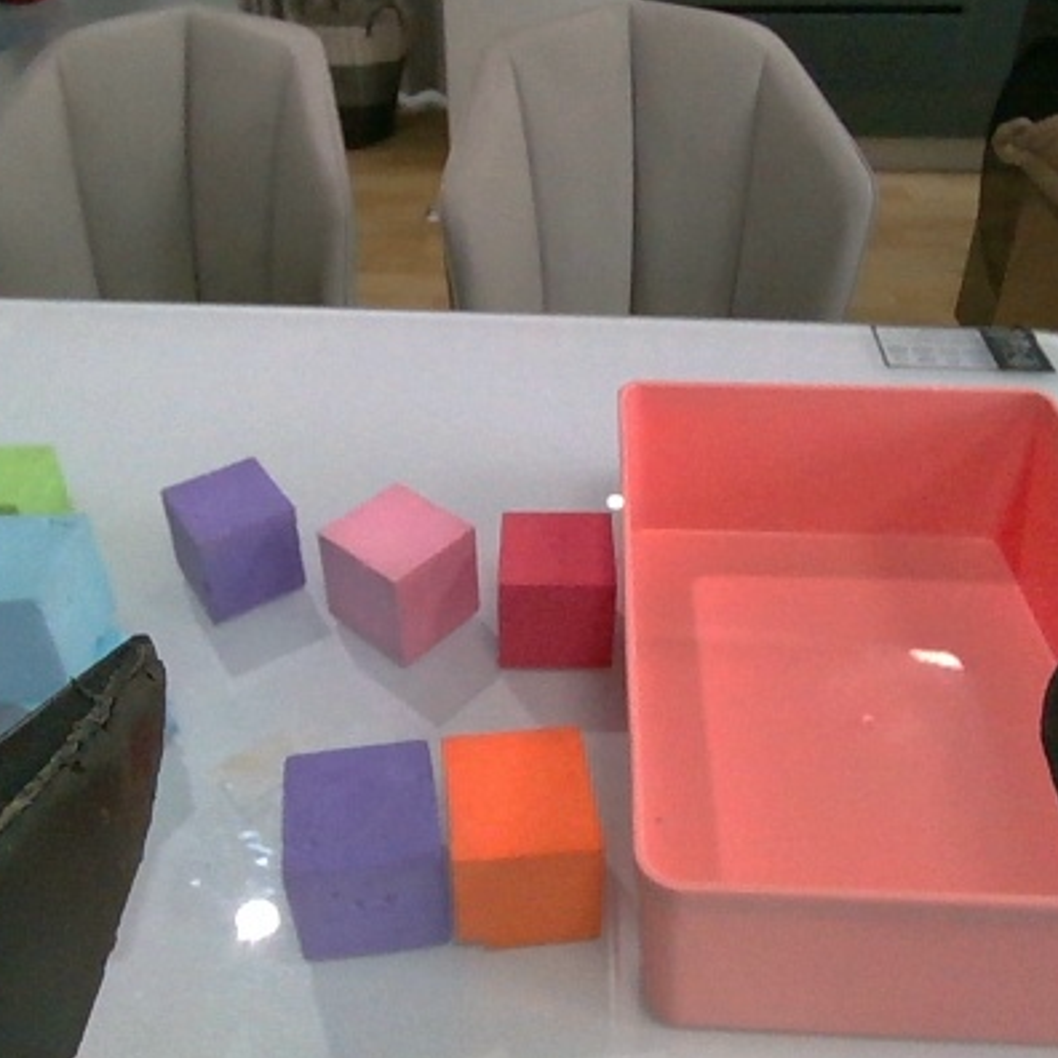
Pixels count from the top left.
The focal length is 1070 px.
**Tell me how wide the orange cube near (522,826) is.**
Roughly 0.06 meters

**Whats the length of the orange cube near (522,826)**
Roughly 0.08 meters

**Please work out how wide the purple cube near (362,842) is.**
Roughly 0.06 meters

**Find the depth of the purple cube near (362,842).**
Roughly 0.40 meters

